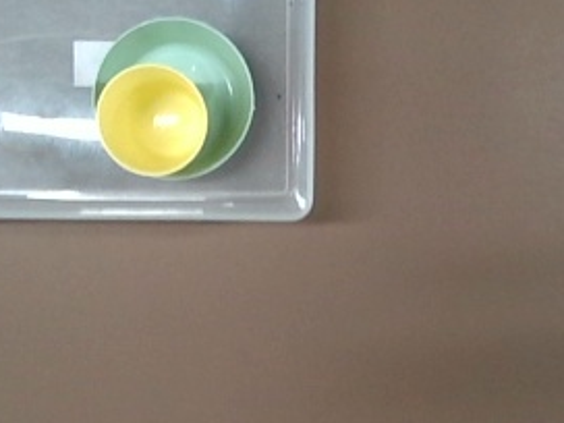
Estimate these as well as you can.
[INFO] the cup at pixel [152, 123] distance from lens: 58 cm
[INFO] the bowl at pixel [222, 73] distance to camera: 62 cm
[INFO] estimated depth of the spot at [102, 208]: 65 cm
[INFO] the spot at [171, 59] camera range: 62 cm
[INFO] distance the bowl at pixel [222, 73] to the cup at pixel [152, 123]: 7 cm
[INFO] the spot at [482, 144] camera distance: 64 cm
